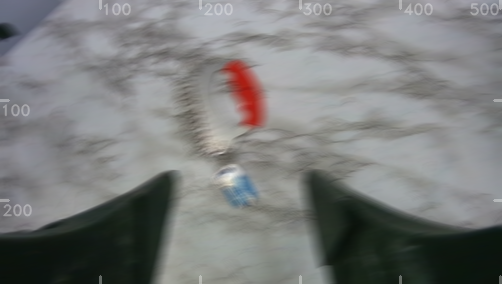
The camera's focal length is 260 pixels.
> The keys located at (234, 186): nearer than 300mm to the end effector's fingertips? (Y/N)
Y
